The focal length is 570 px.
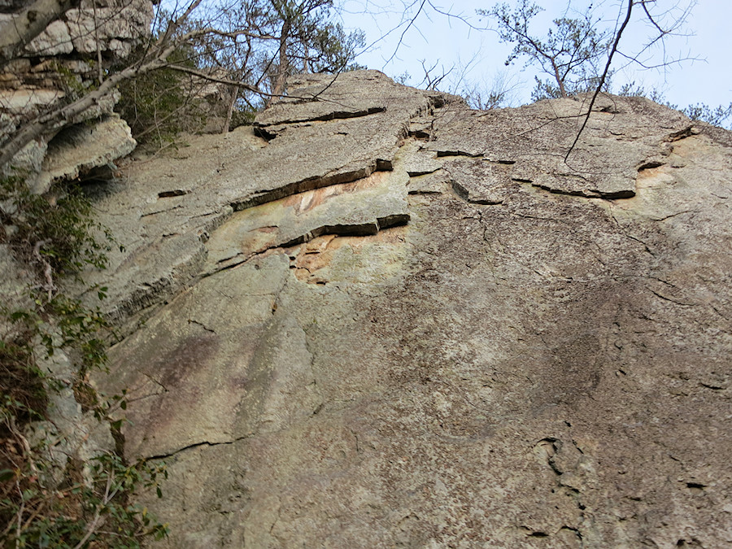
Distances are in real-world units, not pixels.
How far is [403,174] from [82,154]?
3.12m

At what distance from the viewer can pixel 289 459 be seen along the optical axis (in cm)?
332

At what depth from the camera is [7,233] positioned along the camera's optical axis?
4492mm

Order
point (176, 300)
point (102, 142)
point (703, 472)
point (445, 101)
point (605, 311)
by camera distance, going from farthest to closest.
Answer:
point (445, 101), point (102, 142), point (176, 300), point (605, 311), point (703, 472)

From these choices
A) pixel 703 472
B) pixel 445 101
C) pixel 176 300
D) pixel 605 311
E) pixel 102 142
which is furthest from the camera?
pixel 445 101

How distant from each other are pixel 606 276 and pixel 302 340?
7.41 feet

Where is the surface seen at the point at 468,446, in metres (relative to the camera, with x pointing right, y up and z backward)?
(0.58, -0.97, -3.22)

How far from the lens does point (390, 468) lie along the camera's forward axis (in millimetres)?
3178

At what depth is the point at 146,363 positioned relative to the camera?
162 inches

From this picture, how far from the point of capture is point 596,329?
12.3 feet

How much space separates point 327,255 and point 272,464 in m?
1.96

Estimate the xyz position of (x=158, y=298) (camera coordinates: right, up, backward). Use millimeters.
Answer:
(-1658, -188, -4566)

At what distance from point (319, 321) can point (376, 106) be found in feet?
11.9

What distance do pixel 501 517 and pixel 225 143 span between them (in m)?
5.22

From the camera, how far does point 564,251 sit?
4.46m

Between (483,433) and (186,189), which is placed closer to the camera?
(483,433)

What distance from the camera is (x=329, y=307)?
4.30 metres

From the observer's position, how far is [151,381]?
3.97 meters

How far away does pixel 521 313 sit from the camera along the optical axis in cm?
402

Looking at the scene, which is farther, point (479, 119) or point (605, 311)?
point (479, 119)

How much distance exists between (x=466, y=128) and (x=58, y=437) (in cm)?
490

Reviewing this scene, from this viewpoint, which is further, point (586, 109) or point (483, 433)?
point (586, 109)

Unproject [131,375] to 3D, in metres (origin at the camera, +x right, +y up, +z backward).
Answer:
(-1.66, -0.71, -4.05)
